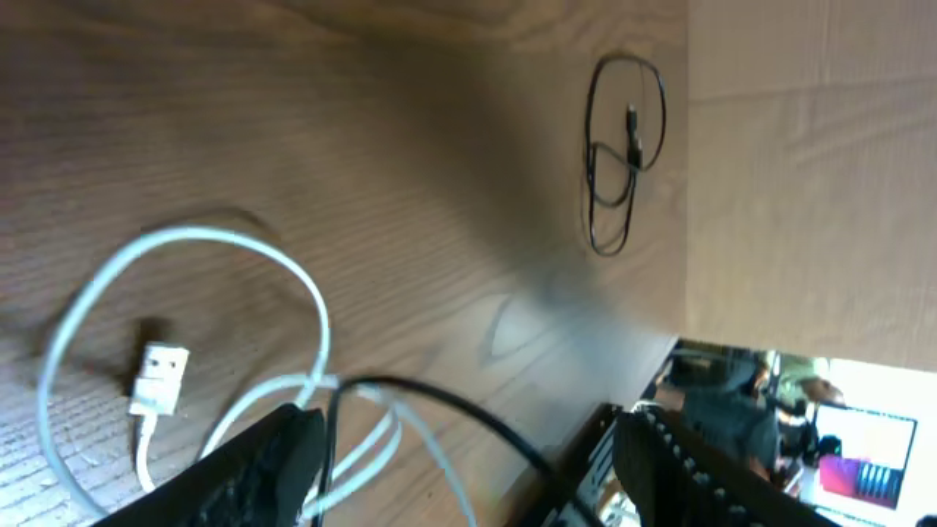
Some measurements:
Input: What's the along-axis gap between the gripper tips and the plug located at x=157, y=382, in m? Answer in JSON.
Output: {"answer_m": 0.070}
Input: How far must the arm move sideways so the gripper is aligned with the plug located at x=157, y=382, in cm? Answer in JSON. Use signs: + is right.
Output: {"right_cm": -11.9}
